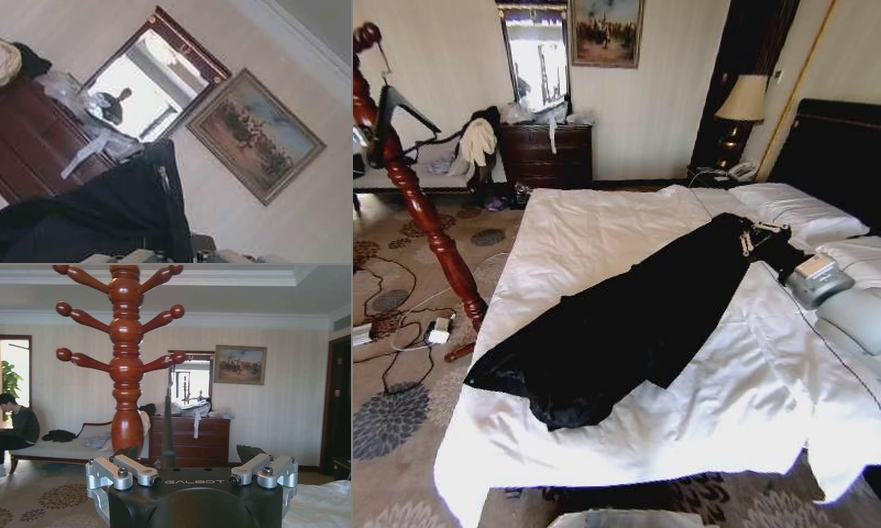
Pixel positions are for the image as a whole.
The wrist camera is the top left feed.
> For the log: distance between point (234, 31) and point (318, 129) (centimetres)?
94.6 cm
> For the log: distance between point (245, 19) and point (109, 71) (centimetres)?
108.9 cm
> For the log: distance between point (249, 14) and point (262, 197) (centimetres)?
136.1 cm
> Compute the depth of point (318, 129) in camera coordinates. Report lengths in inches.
143.6 in
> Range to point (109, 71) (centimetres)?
366.5 cm
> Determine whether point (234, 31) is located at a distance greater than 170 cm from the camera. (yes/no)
yes
